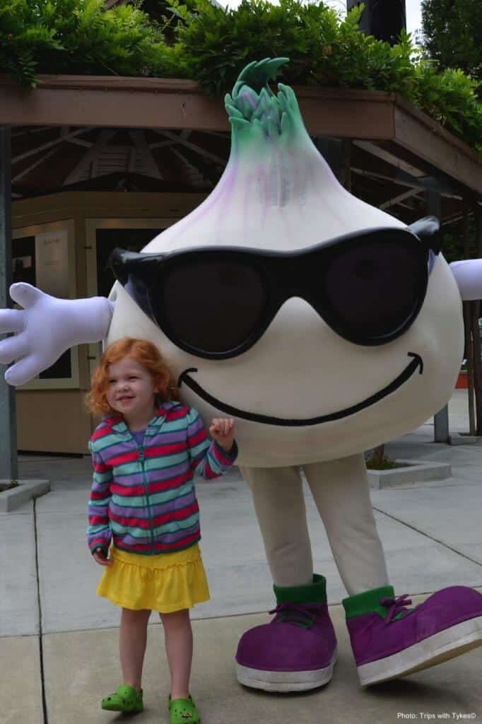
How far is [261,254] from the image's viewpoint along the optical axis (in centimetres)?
222

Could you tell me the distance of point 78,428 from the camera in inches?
324

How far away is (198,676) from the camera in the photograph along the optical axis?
2789mm

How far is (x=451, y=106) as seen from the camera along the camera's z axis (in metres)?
6.70

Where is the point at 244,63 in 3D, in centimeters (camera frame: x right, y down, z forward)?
(3, -192, 534)

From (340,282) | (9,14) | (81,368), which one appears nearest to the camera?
(340,282)

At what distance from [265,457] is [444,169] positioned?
503cm

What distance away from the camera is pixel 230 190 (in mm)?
2482

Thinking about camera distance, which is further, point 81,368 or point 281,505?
point 81,368

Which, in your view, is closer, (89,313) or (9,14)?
(89,313)

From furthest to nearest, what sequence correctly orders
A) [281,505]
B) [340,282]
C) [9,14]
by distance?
[9,14]
[281,505]
[340,282]

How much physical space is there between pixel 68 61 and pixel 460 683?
177 inches

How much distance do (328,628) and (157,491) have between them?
87 cm

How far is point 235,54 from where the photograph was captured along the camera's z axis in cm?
530

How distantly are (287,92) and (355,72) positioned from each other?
3397mm

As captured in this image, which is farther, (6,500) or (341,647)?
(6,500)

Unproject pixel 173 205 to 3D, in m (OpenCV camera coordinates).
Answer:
(-0.67, -1.55, 8.23)

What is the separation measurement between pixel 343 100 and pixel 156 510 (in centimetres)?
430

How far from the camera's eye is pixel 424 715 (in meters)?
2.42

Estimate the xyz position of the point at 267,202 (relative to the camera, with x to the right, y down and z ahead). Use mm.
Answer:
(77, -463, 2408)

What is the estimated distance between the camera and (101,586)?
2465mm

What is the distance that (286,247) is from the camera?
2.30m

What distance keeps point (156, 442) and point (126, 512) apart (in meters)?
0.22
